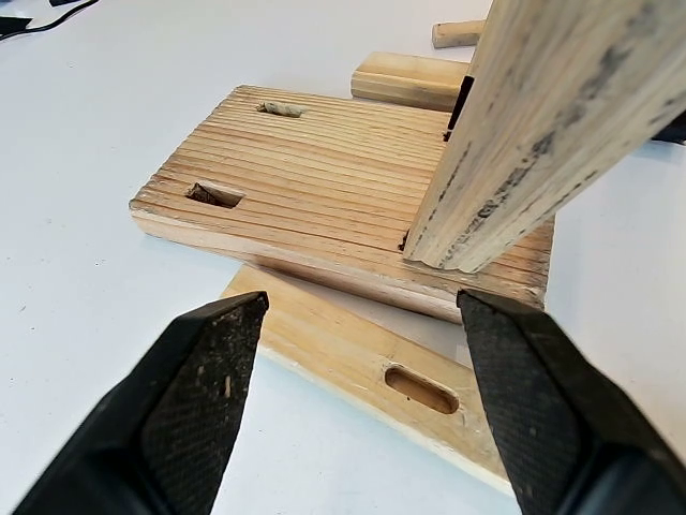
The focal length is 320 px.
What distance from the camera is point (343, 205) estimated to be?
0.179 m

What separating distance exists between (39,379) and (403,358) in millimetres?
200

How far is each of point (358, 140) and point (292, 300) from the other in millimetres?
119

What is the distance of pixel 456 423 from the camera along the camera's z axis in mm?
125

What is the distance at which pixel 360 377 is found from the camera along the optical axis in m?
0.136

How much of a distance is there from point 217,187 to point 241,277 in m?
0.067

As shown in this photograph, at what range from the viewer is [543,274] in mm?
151

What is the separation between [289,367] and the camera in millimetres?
145

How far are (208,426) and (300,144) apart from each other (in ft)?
0.611

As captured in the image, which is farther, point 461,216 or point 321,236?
point 321,236

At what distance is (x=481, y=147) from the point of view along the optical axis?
85 mm

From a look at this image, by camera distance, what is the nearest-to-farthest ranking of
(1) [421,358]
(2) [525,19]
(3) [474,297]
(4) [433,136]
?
1. (2) [525,19]
2. (3) [474,297]
3. (1) [421,358]
4. (4) [433,136]

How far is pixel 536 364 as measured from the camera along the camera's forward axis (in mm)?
61

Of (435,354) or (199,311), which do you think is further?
(435,354)

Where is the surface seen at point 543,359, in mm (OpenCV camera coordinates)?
(35, 15, 60)

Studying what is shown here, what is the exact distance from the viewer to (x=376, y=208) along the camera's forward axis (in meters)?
0.177

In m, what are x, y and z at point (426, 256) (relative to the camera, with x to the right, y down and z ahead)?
(0.035, -0.010, 0.152)

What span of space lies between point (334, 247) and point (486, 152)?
3.67 inches

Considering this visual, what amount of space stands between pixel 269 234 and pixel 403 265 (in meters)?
0.072

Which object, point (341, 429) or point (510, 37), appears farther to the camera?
point (341, 429)

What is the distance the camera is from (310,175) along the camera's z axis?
0.635 ft

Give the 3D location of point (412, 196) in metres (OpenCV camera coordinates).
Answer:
(0.033, -0.045, 0.181)

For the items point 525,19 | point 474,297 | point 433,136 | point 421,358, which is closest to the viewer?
point 525,19
